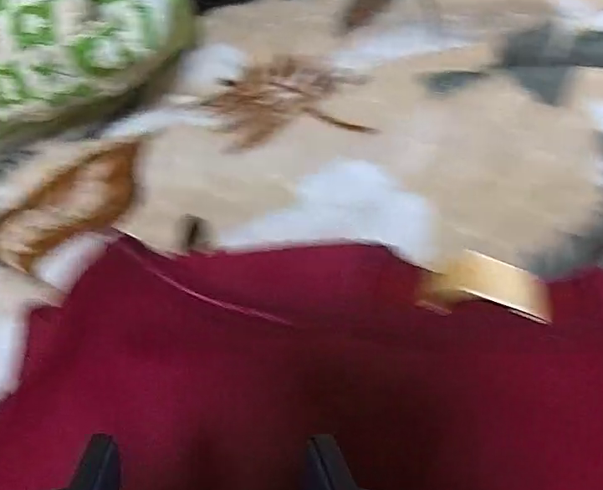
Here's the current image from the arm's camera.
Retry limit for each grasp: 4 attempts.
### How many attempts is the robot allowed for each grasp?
The robot is allowed 4 attempts for each grasp.

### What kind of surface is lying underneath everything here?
Everything is lying on a beige fabric printed with leaves in brown, white and grey.

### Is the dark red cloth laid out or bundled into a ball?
The dark red cloth is laid out, with its edge slightly uneven.

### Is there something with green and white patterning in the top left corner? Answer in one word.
Yes

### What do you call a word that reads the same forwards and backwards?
A palindrome

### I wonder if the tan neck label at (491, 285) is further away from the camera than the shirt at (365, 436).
Yes.

